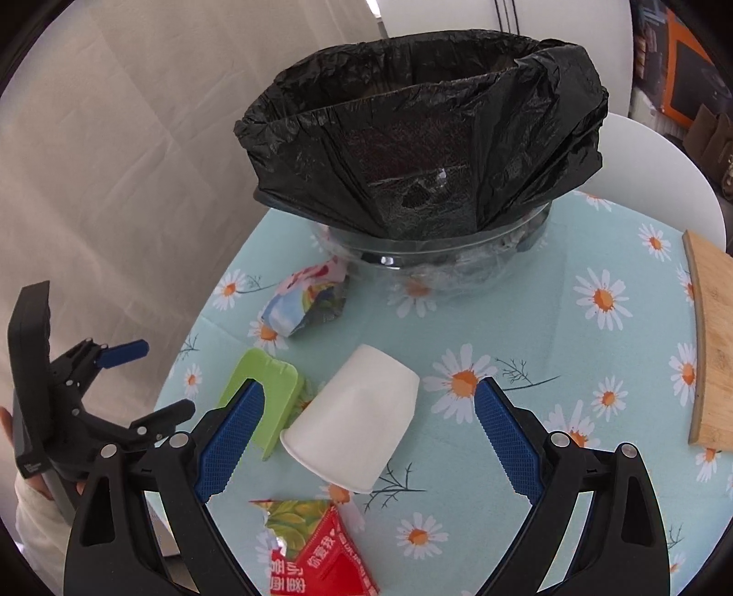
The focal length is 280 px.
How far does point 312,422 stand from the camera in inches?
6.53

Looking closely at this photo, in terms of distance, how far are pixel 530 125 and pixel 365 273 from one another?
8.67 inches

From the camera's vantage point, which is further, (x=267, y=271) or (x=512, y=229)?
(x=267, y=271)

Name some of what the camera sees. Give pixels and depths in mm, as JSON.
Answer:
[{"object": "tipped white paper cup", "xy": [353, 422], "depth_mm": 166}]

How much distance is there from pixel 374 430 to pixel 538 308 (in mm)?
170

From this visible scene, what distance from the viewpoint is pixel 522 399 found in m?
0.18

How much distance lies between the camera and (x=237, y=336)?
303mm

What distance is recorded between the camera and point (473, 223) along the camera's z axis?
0.438ft

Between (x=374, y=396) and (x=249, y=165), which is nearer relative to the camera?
(x=374, y=396)

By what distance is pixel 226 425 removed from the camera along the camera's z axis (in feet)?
0.26

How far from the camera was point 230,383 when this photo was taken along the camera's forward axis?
233 mm

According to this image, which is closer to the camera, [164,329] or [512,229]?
[512,229]

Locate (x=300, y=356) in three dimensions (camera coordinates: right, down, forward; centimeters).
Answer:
(-6.3, 5.0, 26.5)

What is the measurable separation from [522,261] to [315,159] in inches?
8.37

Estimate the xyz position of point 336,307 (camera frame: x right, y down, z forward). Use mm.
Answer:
(-27, 2, 269)

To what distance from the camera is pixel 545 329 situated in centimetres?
20.2

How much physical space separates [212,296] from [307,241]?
0.16 m

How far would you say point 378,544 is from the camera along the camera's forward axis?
16.2 cm
